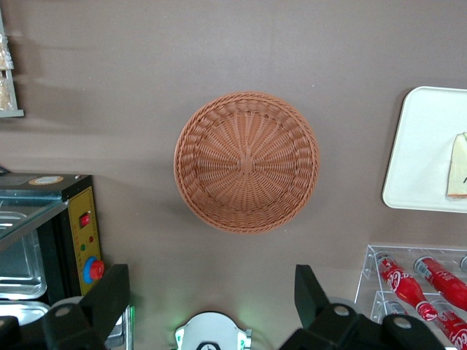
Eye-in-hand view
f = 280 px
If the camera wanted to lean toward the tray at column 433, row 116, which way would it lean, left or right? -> Right.
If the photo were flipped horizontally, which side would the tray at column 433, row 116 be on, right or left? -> Left.
